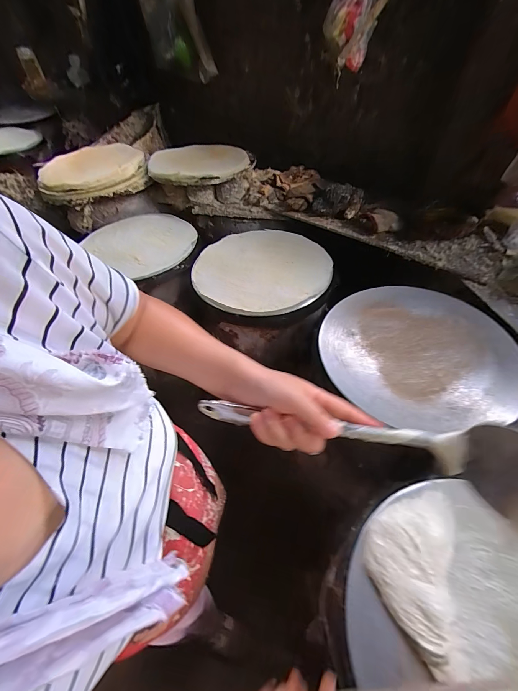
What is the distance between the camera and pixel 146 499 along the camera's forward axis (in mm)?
269

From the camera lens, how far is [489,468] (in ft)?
0.892

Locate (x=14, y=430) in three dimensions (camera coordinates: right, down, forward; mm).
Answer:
(-140, 48, 171)

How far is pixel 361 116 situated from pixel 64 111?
1.677 metres

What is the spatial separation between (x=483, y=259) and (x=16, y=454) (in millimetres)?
934

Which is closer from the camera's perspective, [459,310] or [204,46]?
[459,310]

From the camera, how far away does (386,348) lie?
58.7 cm

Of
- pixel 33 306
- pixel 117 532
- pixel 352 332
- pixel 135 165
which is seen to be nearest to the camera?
pixel 33 306

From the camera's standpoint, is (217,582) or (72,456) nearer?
(72,456)

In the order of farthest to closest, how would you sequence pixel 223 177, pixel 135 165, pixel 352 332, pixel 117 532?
pixel 135 165 > pixel 223 177 > pixel 352 332 > pixel 117 532

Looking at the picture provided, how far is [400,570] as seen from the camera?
39.0cm

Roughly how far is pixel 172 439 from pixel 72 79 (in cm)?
226.1

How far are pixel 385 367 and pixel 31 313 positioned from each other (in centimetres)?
53.2

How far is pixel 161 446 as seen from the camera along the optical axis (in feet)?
0.958

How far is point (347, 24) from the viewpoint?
2.467 feet

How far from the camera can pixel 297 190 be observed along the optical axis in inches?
41.55

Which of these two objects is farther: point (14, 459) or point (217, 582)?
point (217, 582)

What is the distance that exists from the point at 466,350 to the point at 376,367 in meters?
0.183

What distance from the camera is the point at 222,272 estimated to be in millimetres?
793

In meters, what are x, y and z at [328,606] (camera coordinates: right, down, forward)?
(0.095, 0.356, 0.409)

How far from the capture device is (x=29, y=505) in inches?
7.37

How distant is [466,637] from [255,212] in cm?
110.8

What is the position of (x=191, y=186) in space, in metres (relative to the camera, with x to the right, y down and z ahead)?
(-0.236, -0.553, 1.044)
